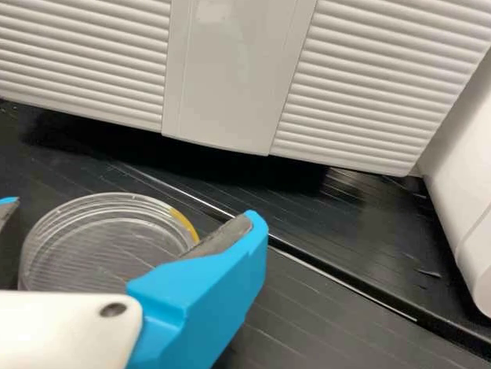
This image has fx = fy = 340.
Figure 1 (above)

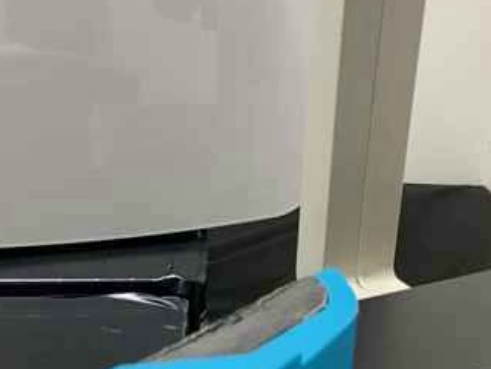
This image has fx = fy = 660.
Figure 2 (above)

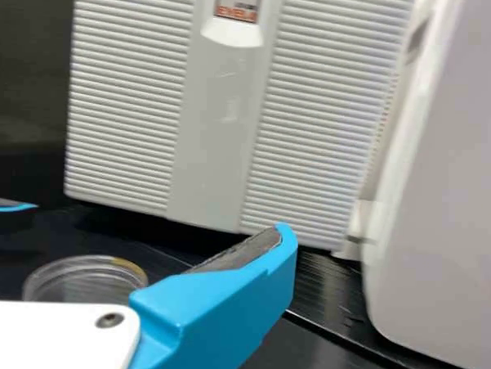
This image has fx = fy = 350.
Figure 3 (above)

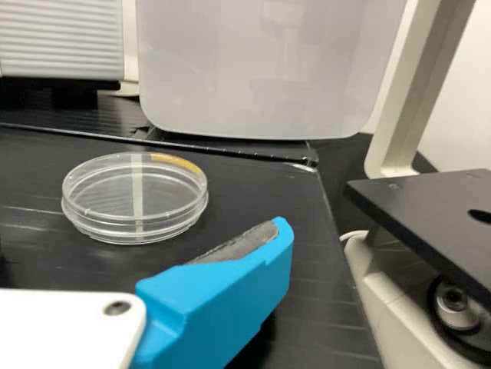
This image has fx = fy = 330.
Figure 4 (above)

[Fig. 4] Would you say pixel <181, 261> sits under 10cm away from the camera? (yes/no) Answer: no
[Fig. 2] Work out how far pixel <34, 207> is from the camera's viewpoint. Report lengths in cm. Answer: approx. 32.6cm
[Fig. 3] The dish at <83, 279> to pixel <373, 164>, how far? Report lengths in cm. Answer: approx. 32.9cm
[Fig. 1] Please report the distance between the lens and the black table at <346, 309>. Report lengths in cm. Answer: approx. 22.3cm
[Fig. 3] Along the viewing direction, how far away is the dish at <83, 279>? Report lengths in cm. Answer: approx. 33.6cm
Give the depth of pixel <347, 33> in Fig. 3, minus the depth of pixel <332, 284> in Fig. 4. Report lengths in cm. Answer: 15.2cm
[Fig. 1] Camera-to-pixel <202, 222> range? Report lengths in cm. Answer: approx. 25.7cm
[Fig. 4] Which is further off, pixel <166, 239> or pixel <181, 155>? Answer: pixel <181, 155>
